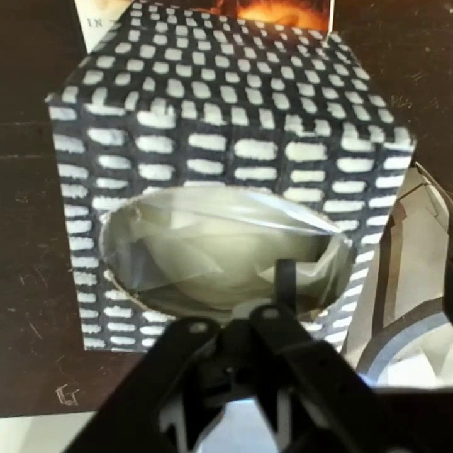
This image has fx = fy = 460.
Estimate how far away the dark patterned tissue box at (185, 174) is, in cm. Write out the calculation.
True size ~ 11.0 cm
Opposite edges: (60, 176), (405, 172)
Size in pixels = sqrt((405 - 60)**2 + (176 - 172)**2) = 345 px
Depth = focal length * true size / size in pixels = 460 * 11.0 / 345 = 14.7 cm
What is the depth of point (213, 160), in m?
0.141
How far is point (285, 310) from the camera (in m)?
0.126
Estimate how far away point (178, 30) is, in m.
0.196
